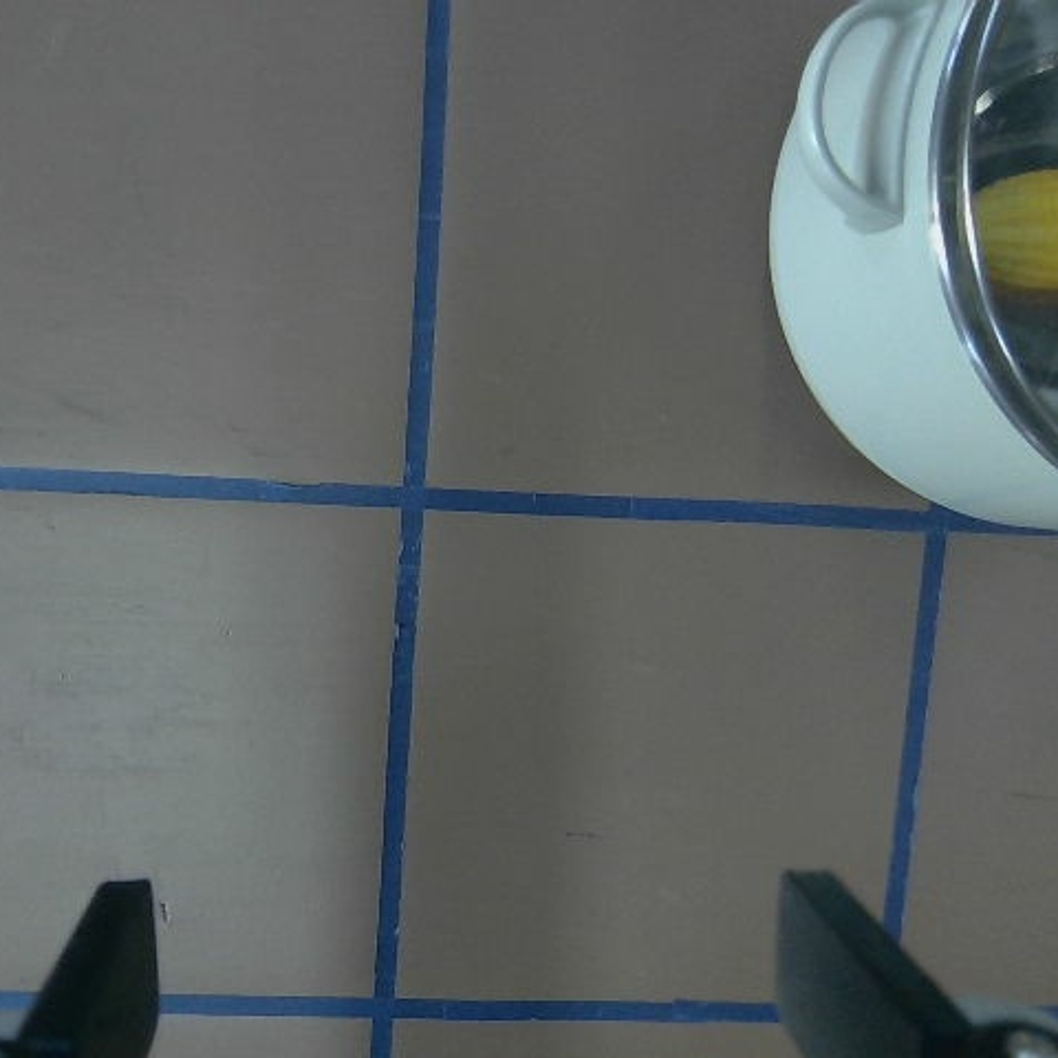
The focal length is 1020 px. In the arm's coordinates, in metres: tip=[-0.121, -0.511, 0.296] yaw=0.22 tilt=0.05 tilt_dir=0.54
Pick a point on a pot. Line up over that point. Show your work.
Pot: at (878, 331)
Where the gripper would land: (377, 602)
Error right in the image ≈ 0.172 m
Error up in the image ≈ 0.108 m
Image right, in the arm's axes = (cos(yaw), sin(yaw)) = (cos(0.22), sin(0.22)) = (0.976, 0.218)
Image up, in the arm's axes = (-sin(yaw), cos(yaw)) = (-0.218, 0.976)
Move = error right · image right + error up · image up = 0.172 · (0.976, 0.218) + 0.108 · (-0.218, 0.976) = (0.144, 0.143) m
Target = tip + move = (-0.121, -0.511) + (0.144, 0.143) = (0.023, -0.368) m
Distance to move = √(0.144² + 0.143²) = 0.203 m
Lined up before moving (within 0.02 m)? 0.203 ≥ 0.02, so no
